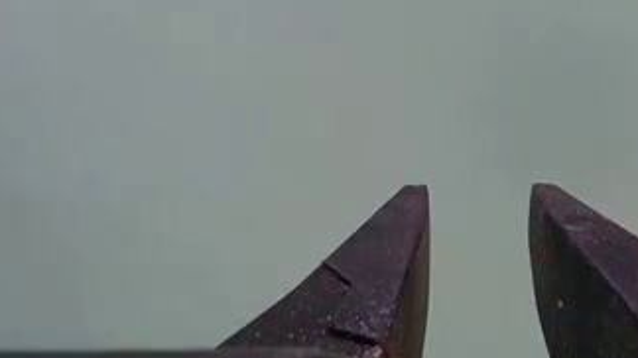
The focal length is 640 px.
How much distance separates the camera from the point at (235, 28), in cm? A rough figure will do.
33cm

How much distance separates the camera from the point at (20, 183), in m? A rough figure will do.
0.37m

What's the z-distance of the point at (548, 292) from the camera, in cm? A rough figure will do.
10cm

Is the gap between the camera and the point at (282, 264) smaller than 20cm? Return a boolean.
false

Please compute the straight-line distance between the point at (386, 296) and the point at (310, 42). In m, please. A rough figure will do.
0.26m

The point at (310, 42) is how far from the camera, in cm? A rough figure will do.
32cm

